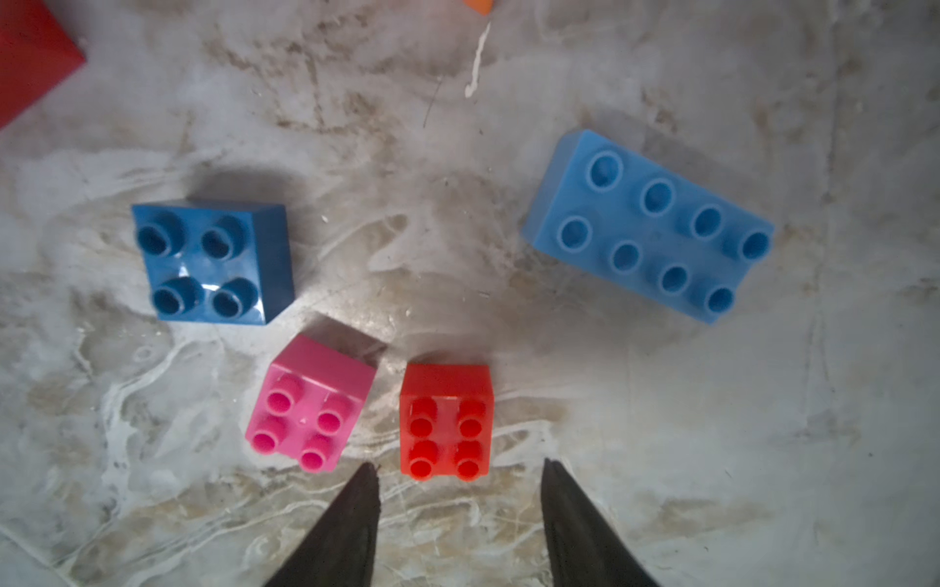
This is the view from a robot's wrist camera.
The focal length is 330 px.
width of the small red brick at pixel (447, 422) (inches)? 1.2 in
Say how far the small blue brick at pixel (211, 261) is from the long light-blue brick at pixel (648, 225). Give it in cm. 12.4 cm
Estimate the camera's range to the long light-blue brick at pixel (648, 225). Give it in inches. 3.7 in
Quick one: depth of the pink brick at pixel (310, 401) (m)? 0.108 m
